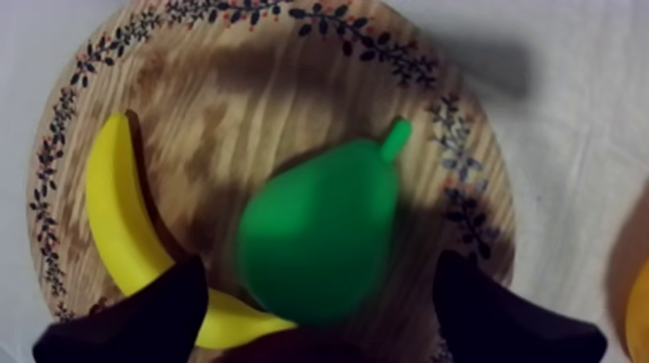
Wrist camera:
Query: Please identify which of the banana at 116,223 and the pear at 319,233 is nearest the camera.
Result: The pear
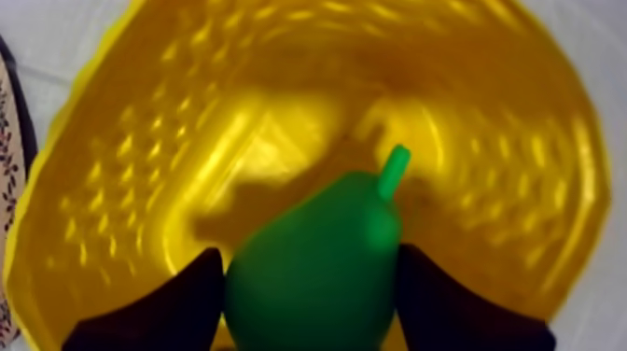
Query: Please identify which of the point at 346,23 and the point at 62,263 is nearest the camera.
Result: The point at 62,263
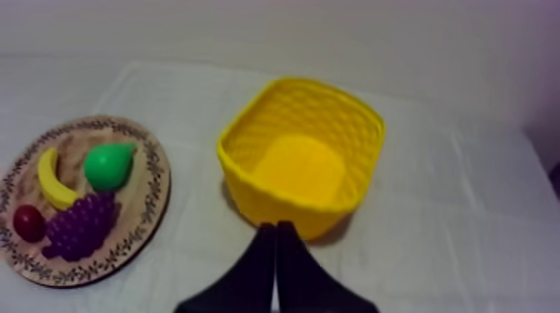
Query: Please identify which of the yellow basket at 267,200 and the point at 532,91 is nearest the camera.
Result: The yellow basket at 267,200
